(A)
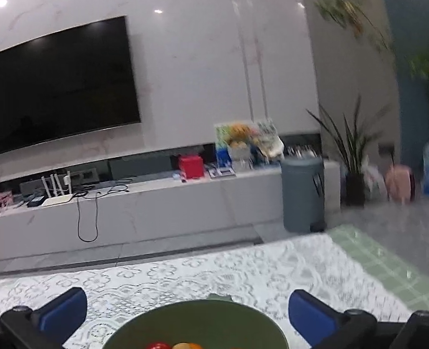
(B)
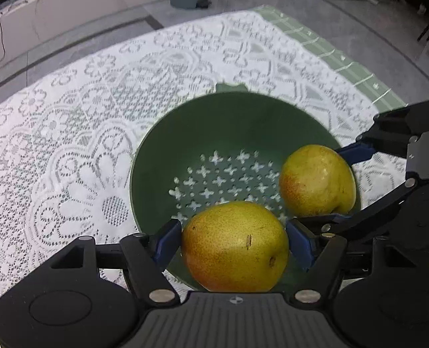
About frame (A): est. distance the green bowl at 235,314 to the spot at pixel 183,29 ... 1.92 meters
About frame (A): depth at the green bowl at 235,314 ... 0.35 meters
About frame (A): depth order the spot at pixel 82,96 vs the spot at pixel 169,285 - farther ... the spot at pixel 82,96
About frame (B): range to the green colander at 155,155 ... 0.22 meters
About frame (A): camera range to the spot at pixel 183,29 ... 1.89 meters
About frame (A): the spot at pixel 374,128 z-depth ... 2.20 meters
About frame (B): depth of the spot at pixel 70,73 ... 0.37 meters
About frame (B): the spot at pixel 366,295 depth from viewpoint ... 0.05 meters
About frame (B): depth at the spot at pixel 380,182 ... 0.30 meters
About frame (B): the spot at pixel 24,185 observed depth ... 0.26 meters
